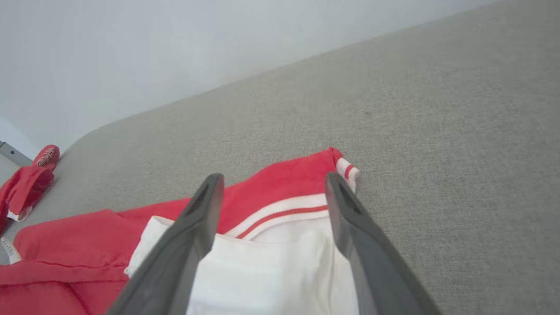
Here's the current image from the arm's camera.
**Question:** how far the white panel seen at (262, 279) from pixel (383, 77)
In cm, please. Digits only.
**Answer:** 21.0

**Question:** The white panel seen at (262, 279) and pixel (46, 13): which of them is farther from the lens?
**Answer:** pixel (46, 13)

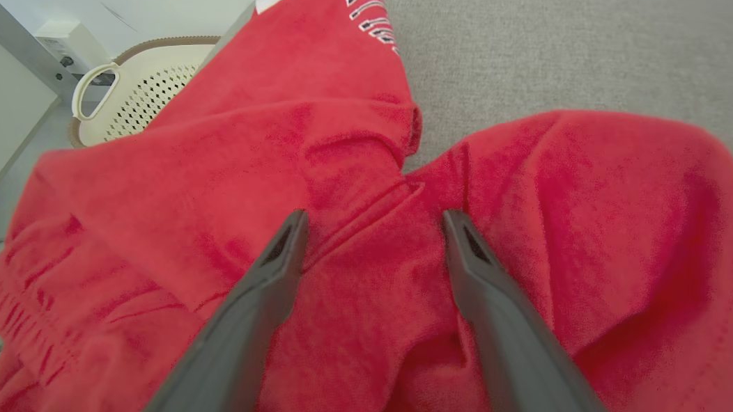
**Question:** how far pixel (60, 14) from pixel (178, 56)
In cm, please. Digits only.
**Answer:** 23.6

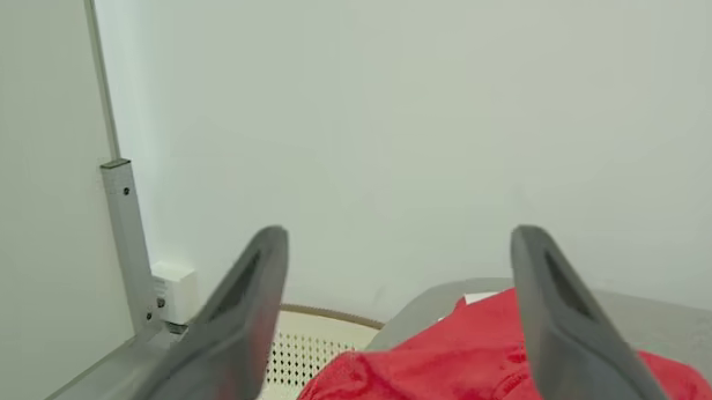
**Question:** how far pixel (457, 289) from pixel (668, 323)
In cm, please. Digits only.
**Answer:** 19.1

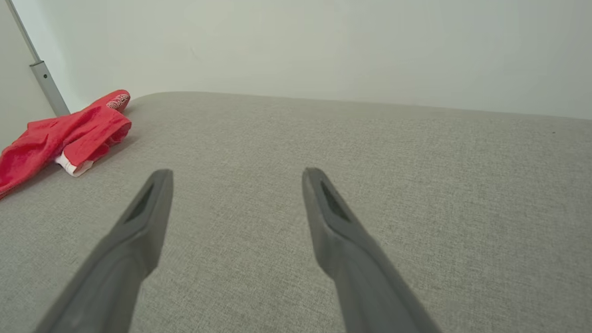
**Question:** how far the garment seen at (36, 154) from pixel (344, 263)
In cm, please. Digits only.
**Answer:** 40.9

